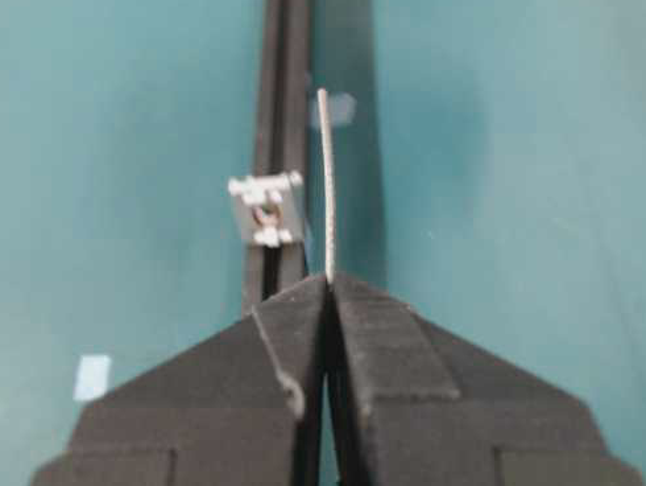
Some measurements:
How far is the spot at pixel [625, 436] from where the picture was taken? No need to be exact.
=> 27 centimeters
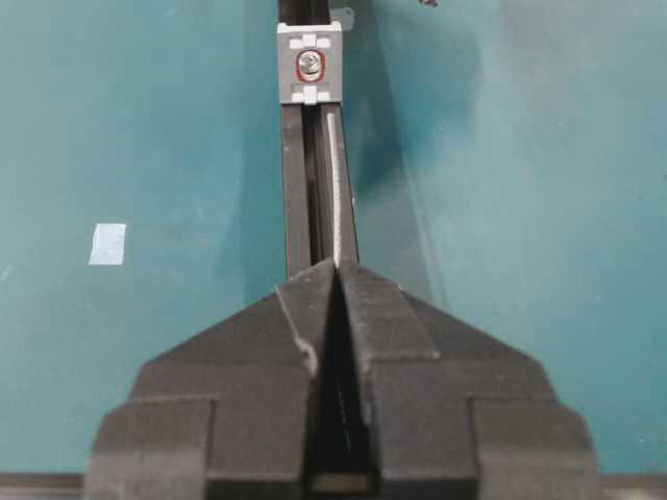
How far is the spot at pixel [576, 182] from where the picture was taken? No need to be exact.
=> 25 centimeters
